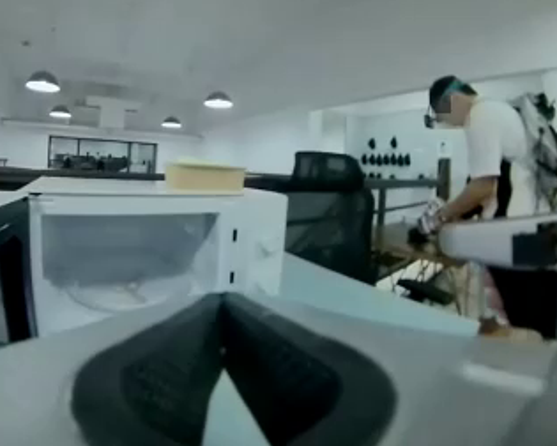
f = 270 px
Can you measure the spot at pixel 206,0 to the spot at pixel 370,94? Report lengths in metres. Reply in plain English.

Measured point to point, the spot at pixel 206,0 and the spot at pixel 370,94 are 2.707 metres apart.

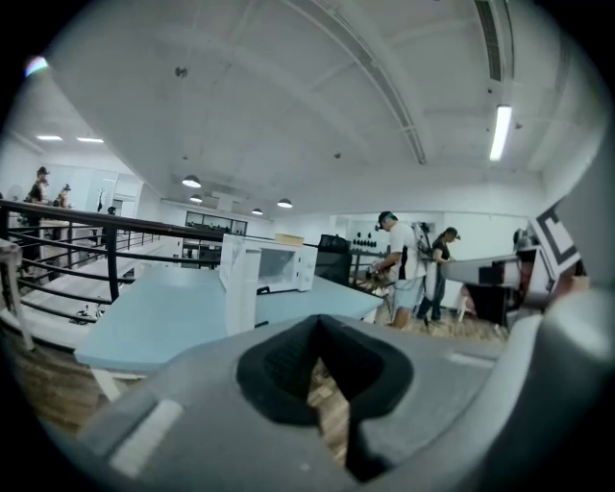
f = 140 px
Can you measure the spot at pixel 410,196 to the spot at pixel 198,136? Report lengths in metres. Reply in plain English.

Measured point to point, the spot at pixel 410,196 and the spot at pixel 198,136 are 5.830 metres apart.

